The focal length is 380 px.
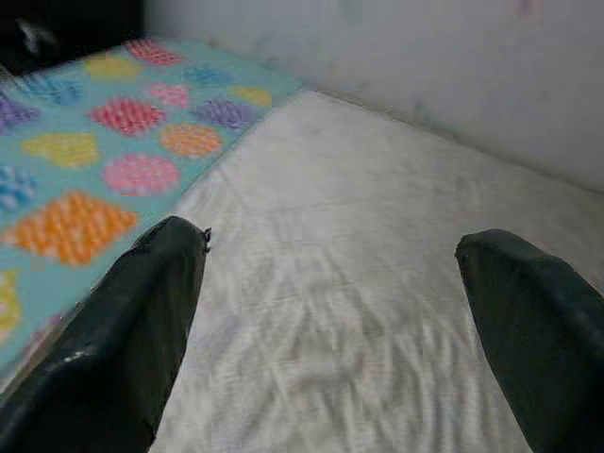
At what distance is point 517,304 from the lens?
3.01 inches

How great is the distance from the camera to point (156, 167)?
0.73m

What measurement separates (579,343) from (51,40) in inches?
53.44

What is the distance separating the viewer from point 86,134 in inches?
29.66

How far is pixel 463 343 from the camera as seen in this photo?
1.896 ft

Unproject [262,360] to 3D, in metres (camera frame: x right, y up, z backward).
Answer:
(-0.050, -0.168, -0.475)

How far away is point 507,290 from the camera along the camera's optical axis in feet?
0.26

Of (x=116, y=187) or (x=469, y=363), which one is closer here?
(x=469, y=363)

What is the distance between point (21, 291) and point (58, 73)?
2.139 ft

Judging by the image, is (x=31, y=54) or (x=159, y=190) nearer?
(x=159, y=190)

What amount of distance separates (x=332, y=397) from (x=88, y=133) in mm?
671

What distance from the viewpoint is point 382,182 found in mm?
890

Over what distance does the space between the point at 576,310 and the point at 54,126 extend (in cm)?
89.0

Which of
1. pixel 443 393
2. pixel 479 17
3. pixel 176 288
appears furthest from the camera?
pixel 479 17

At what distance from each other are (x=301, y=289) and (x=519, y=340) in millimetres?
513

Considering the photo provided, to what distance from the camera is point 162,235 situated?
0.08m

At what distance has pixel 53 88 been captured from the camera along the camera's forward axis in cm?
84.7

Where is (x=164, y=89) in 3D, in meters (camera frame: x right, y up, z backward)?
(-0.352, 0.345, -0.973)

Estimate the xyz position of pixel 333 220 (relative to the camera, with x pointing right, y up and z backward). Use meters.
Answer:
(0.058, 0.009, -0.735)

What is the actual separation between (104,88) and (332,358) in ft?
2.67

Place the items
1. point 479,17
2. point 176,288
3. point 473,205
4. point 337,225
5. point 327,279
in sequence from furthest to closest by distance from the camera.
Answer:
point 479,17, point 473,205, point 337,225, point 327,279, point 176,288

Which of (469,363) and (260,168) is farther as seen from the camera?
(260,168)

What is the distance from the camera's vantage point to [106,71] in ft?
3.15
